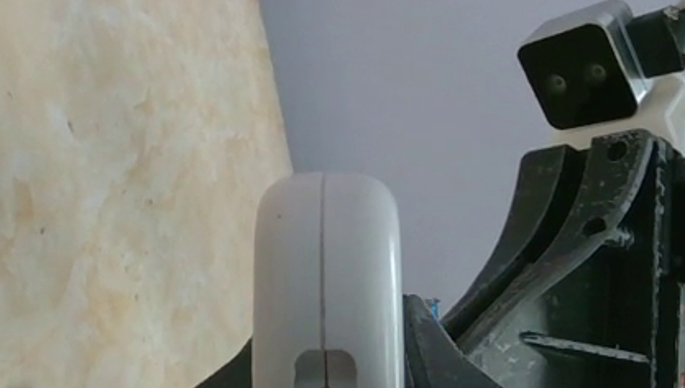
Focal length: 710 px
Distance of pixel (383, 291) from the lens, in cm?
7.7
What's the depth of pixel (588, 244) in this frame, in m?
0.220
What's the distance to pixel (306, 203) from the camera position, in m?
0.079
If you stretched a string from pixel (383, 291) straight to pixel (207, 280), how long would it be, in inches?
16.7
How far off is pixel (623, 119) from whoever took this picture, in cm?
27.5
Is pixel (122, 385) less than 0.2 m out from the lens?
no
